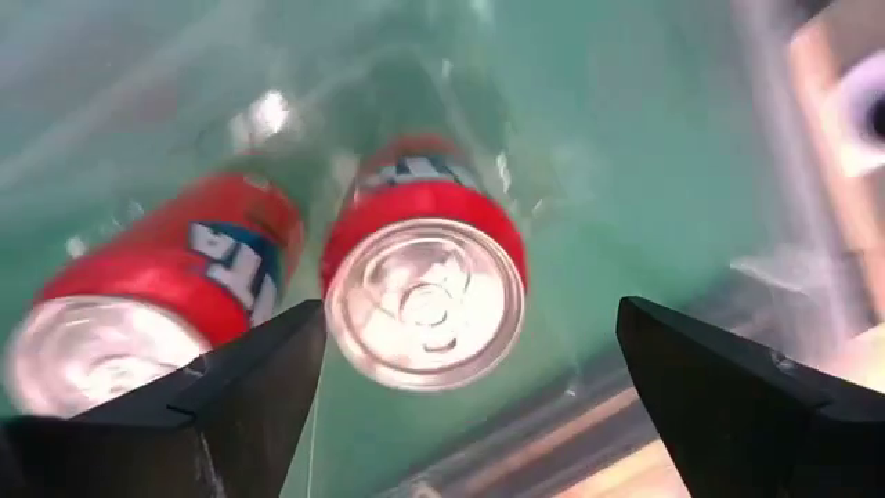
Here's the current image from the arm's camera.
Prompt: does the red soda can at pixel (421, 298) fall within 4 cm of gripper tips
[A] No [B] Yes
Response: B

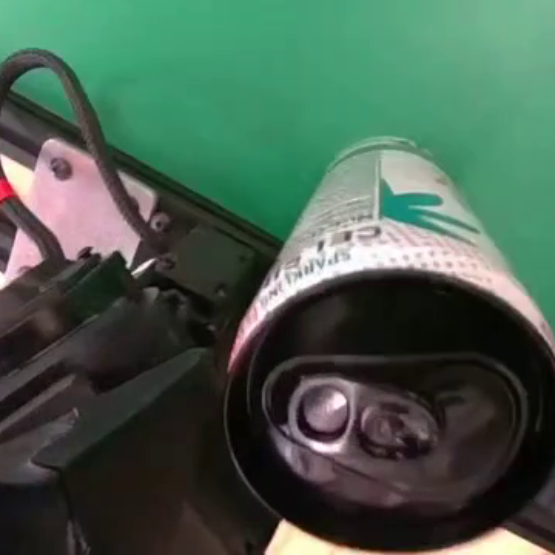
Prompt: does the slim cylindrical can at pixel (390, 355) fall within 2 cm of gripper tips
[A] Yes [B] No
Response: B

